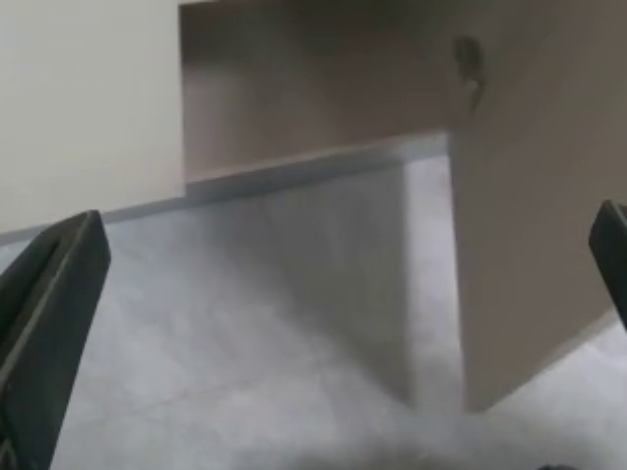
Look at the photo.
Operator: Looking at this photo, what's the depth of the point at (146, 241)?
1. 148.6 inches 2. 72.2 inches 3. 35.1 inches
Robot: 3
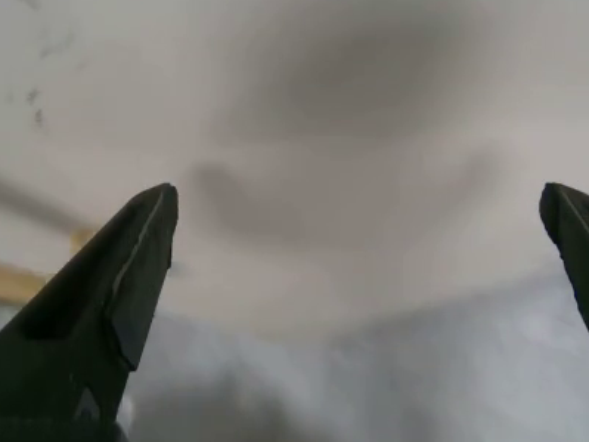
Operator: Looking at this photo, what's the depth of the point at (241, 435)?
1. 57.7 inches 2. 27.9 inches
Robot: 2
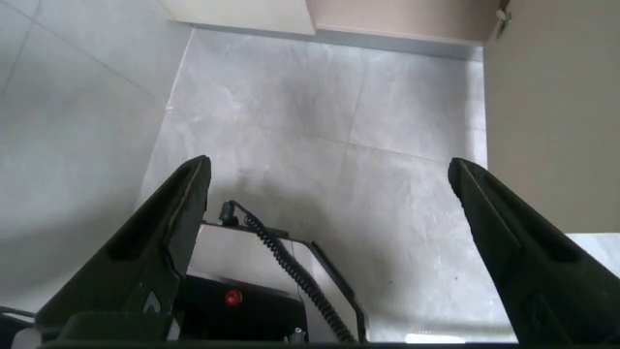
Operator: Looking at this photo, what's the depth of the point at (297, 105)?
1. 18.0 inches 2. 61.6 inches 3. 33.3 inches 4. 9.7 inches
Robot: 3
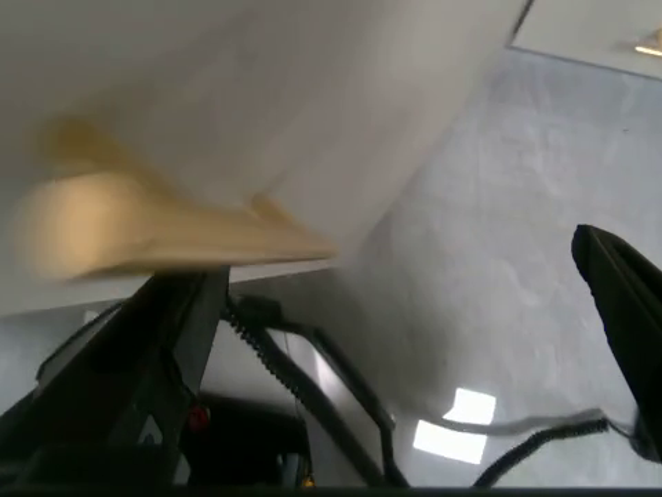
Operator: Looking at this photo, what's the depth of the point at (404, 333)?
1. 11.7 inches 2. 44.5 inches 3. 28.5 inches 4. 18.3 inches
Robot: 3
